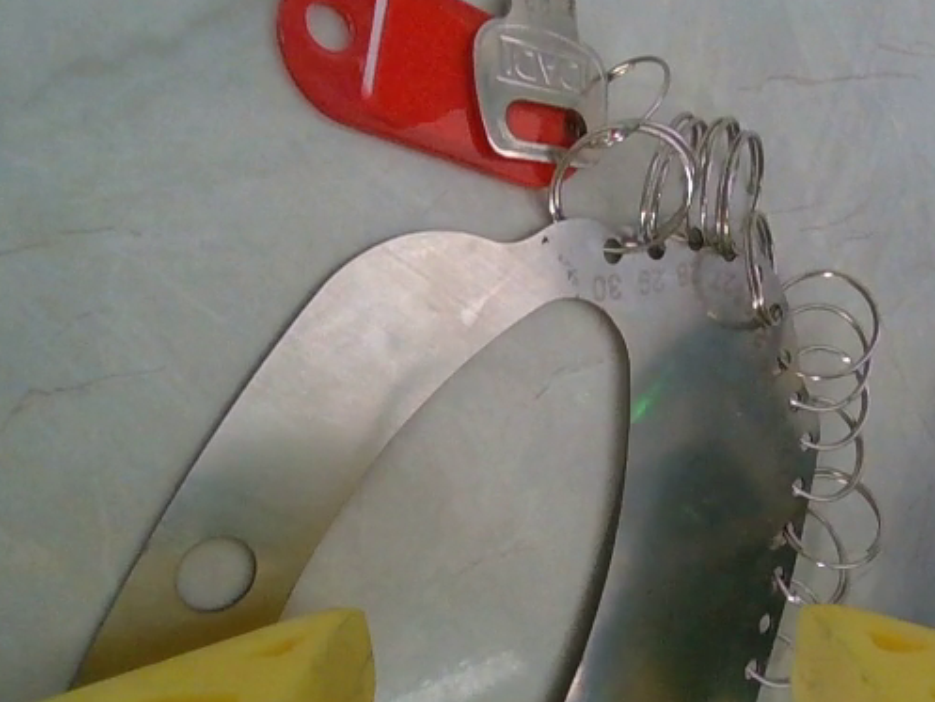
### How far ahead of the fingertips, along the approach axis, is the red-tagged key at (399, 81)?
Looks like 3.6 cm.

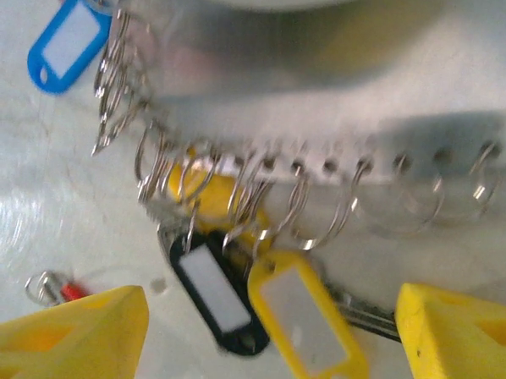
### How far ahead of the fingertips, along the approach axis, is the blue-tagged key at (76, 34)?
Looks like 7.7 cm.

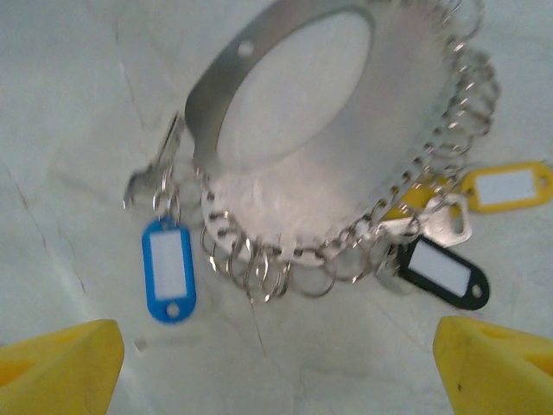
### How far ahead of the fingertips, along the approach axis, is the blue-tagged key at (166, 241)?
Looks like 6.9 cm.

